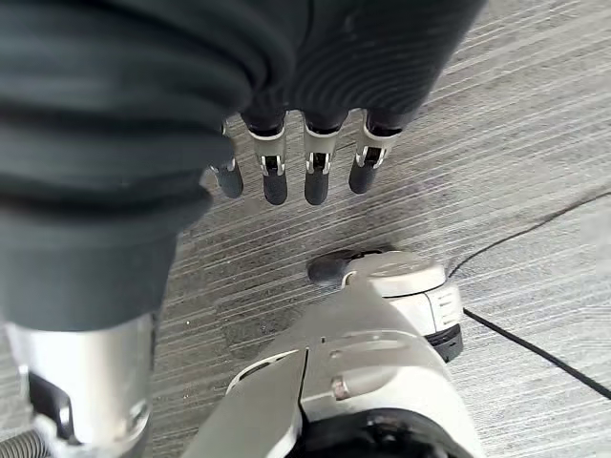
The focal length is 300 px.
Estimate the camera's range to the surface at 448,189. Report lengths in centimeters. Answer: Approximately 59.6 cm.
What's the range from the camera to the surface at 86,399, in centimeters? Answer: 7.4 cm.
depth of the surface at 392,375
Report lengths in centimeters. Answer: Looks like 13.4 cm.
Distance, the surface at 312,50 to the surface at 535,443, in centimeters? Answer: 86.8 cm
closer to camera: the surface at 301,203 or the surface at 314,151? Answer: The surface at 314,151 is closest.
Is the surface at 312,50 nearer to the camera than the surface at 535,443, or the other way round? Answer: The surface at 312,50, I think.
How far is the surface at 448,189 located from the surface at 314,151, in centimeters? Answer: The distance is about 52.4 cm.
